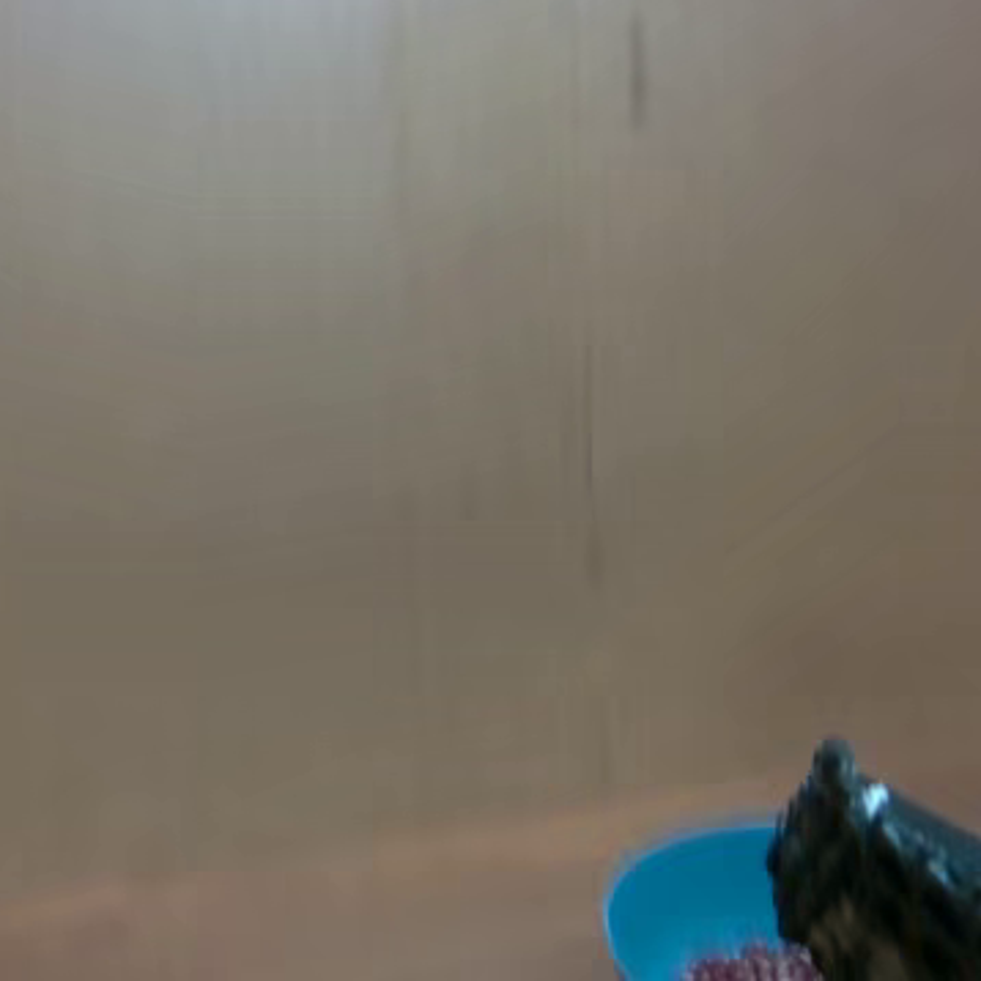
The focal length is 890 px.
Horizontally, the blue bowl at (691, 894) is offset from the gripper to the right.
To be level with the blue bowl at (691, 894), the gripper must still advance 221 millimetres.
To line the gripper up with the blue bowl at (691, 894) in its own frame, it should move 150 millimetres to the right and 283 millimetres down.
